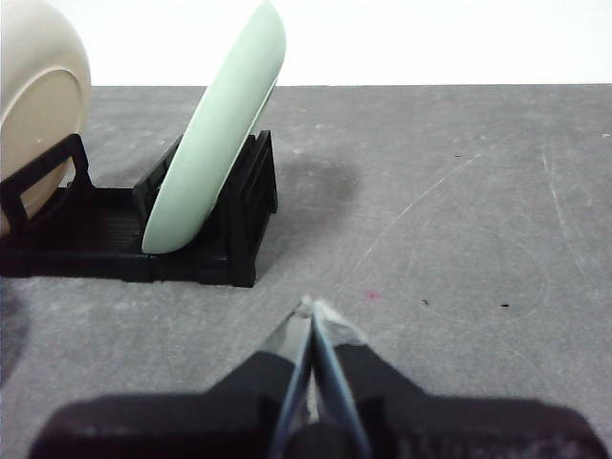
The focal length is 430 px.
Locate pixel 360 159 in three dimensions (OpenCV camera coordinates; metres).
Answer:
(0.054, -0.079, 0.493)

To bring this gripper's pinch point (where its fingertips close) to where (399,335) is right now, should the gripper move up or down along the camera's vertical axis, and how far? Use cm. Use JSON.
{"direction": "down", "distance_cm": 4.3}

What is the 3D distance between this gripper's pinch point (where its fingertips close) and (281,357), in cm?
4.1

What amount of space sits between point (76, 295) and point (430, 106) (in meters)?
0.511

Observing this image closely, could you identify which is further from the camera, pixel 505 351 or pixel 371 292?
pixel 371 292

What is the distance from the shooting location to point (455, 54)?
689mm

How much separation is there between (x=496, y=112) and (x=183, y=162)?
500mm

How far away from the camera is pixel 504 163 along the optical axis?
46.7 cm

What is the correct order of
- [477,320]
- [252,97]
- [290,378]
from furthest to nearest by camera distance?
[477,320] → [252,97] → [290,378]

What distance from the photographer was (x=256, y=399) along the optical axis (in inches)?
2.25

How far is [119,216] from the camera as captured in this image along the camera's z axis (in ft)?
1.318

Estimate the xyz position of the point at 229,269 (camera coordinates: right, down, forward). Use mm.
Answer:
(-62, 30, 314)

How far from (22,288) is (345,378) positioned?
332 mm

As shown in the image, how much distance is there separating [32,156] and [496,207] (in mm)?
390

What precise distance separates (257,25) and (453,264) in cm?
21.7

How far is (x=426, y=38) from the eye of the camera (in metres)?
0.681

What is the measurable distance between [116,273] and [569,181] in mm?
422

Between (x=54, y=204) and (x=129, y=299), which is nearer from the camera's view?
(x=129, y=299)

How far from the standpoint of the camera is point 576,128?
534 millimetres

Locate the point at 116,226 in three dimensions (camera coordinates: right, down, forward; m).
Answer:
(-0.177, -0.002, 0.388)

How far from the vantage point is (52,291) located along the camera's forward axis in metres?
0.323

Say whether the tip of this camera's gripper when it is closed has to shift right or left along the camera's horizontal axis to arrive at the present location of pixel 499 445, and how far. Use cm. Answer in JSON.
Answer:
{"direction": "right", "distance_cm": 2.3}

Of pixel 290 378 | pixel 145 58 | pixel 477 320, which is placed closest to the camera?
pixel 290 378

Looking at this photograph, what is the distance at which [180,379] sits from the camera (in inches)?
10.04

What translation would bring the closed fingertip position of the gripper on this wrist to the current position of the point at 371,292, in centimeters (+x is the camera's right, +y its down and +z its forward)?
(4.2, 2.0, 17.6)

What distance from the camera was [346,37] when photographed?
69.3cm

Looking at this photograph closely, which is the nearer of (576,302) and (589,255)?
(576,302)
